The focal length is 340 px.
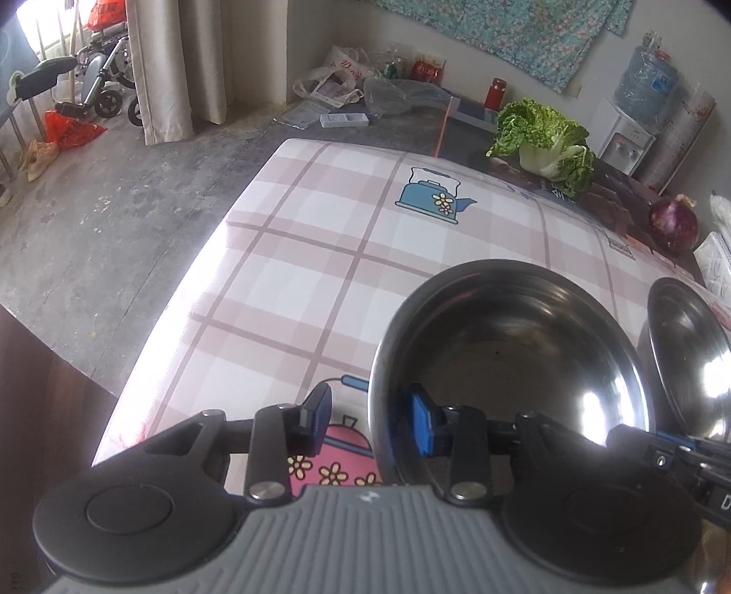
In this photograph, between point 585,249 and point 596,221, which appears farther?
point 596,221

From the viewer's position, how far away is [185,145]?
1.05 meters

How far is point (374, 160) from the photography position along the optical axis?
11.59 inches

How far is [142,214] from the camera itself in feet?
2.80

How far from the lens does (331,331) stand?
7.75 inches

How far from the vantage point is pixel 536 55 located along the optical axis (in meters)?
1.18

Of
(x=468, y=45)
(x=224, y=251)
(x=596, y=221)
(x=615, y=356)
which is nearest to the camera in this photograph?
(x=615, y=356)

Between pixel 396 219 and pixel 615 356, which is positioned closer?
pixel 615 356

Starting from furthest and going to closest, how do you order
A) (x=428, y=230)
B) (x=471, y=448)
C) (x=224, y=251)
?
(x=428, y=230) → (x=224, y=251) → (x=471, y=448)

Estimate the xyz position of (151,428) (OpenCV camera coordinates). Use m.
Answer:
(-0.119, 0.064, 0.152)

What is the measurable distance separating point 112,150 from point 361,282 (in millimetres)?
1508

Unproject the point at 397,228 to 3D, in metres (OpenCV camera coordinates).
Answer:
(0.022, -0.061, 0.248)

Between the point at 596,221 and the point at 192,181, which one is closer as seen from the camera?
the point at 596,221

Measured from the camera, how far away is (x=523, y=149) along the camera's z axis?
38.8cm

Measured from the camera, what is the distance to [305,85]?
125.7cm

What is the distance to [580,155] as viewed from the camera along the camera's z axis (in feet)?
1.12

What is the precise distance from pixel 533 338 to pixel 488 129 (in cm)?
43.0

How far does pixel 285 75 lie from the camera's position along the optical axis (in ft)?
3.73

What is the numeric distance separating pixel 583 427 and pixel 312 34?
166.8 cm

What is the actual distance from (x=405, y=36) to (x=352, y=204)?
170.5cm

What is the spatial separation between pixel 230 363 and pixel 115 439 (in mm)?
87

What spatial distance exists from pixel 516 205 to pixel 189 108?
128.2 centimetres

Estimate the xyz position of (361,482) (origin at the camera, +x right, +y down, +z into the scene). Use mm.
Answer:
(-3, 85, 154)
